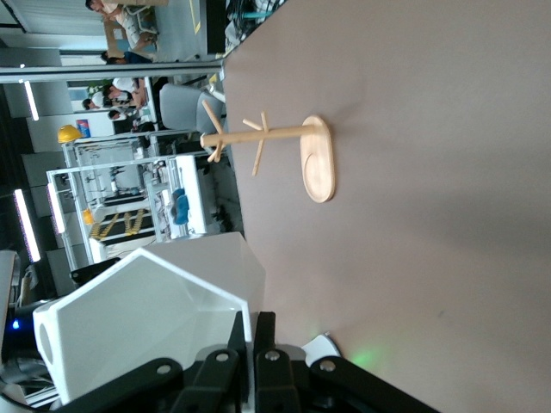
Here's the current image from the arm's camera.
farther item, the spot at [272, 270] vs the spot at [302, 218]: The spot at [272, 270]
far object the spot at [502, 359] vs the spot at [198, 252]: The spot at [502, 359]
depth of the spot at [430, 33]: 51.6 cm
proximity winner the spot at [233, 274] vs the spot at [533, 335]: The spot at [233, 274]
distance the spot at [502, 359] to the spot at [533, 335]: 7.8 cm
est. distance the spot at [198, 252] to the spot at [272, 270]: 123.6 cm
